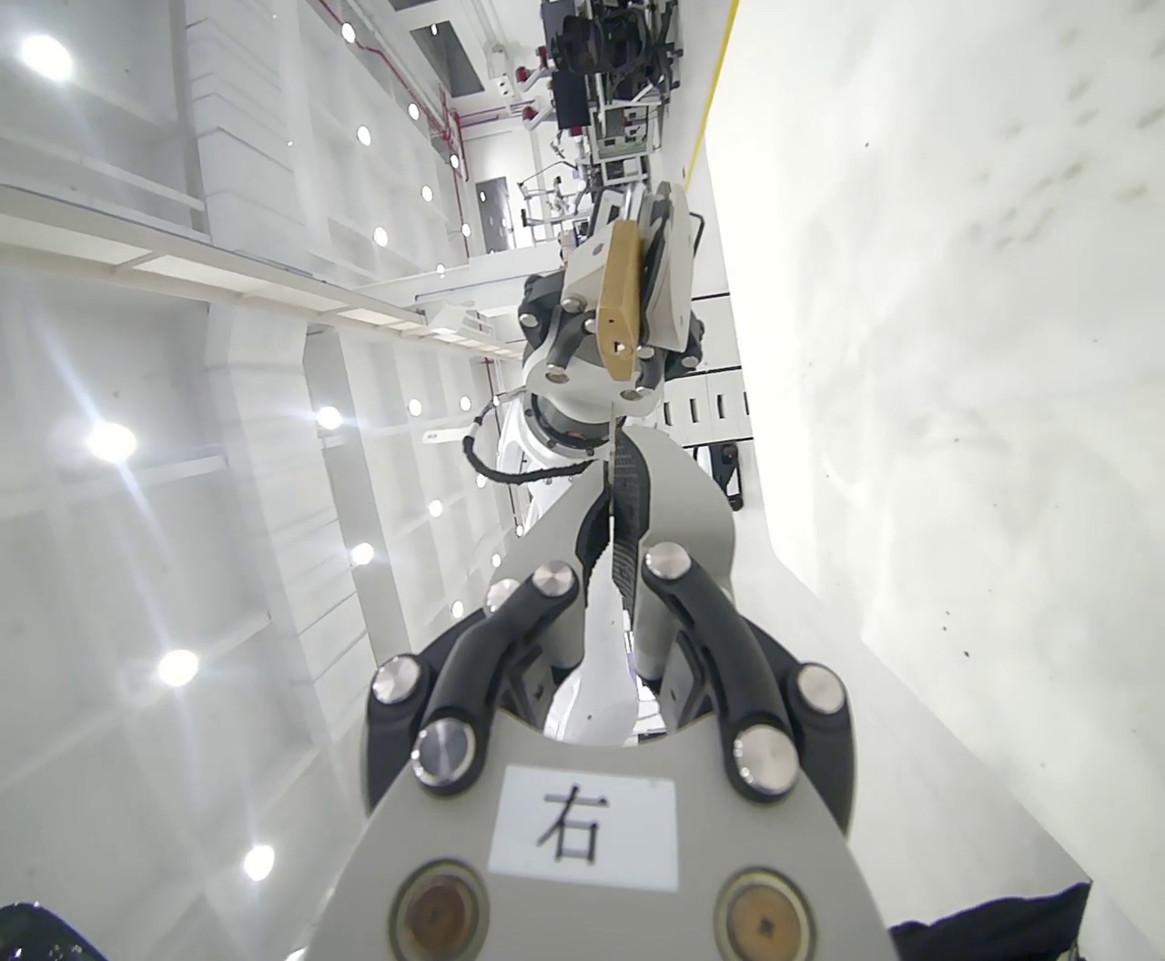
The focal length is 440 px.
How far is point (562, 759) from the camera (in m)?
0.07
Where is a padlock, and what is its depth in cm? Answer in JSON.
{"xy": [620, 298], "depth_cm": 16.4}
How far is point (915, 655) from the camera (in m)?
0.30
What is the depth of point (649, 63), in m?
3.94
